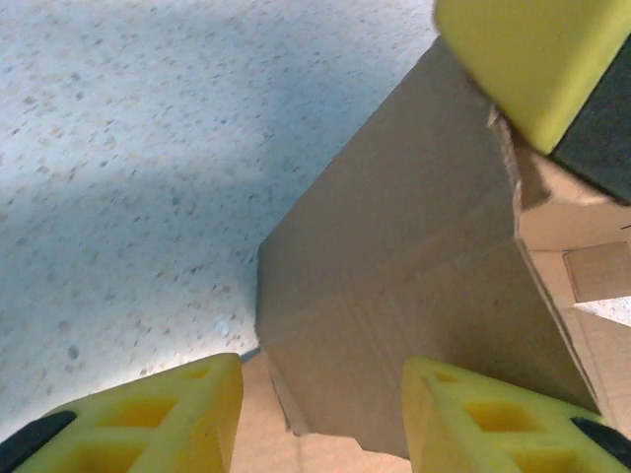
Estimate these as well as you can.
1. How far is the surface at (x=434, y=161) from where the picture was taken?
9.1 cm
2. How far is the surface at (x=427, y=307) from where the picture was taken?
9.3 cm
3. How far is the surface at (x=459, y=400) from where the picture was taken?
6.8 cm
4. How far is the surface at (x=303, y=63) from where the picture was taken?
28.6 cm
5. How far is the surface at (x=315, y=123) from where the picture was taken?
27.0 cm
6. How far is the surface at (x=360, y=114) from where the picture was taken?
29.5 cm
